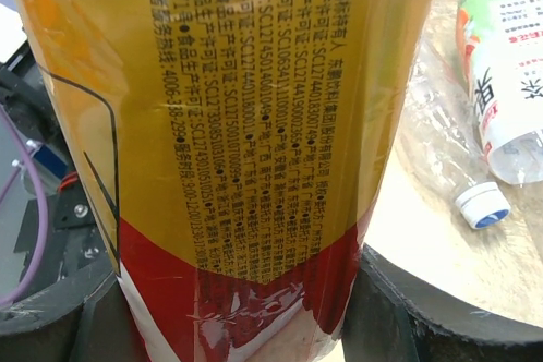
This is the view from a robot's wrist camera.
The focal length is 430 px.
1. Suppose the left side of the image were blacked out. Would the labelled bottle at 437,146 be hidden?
no
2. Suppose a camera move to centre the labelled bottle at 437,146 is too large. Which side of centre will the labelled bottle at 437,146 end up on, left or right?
left
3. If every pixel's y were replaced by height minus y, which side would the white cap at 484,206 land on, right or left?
right
